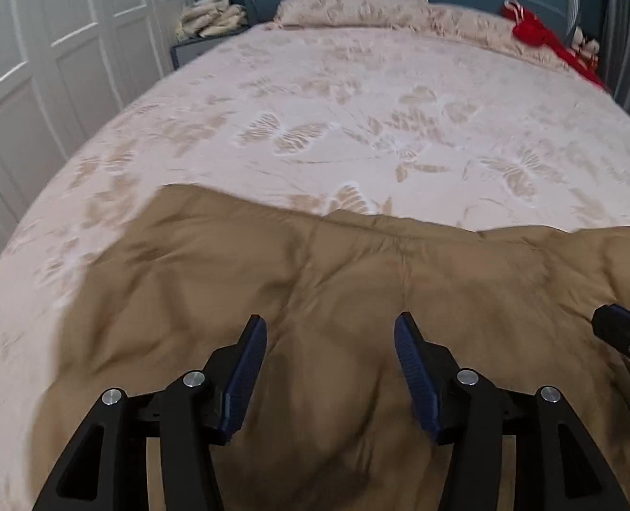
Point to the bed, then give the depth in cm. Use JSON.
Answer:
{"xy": [377, 119], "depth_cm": 37.3}

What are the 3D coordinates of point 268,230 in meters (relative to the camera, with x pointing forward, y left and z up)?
(0.207, 0.033, 0.017)

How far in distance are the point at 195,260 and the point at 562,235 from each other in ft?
0.970

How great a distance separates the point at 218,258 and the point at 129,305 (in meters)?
0.072

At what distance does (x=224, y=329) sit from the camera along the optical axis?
16.1 cm

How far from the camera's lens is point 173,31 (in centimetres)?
122.1

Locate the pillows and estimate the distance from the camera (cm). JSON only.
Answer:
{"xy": [354, 9], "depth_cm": 87.4}

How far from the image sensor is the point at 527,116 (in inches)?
15.60

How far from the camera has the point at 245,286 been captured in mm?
178

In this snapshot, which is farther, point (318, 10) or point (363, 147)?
point (318, 10)

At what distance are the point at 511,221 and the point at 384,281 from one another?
0.169 meters

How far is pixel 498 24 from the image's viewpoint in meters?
0.794

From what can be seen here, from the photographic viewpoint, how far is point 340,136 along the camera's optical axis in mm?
344

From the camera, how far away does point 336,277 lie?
183 millimetres

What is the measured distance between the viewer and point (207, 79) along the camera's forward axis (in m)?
0.548

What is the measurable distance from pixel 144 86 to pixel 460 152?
1.559m

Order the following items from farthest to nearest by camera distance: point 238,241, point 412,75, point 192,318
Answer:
point 412,75, point 238,241, point 192,318

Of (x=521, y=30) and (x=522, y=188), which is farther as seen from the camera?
(x=521, y=30)

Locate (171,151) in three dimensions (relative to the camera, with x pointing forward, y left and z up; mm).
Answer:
(351, 196, 140)
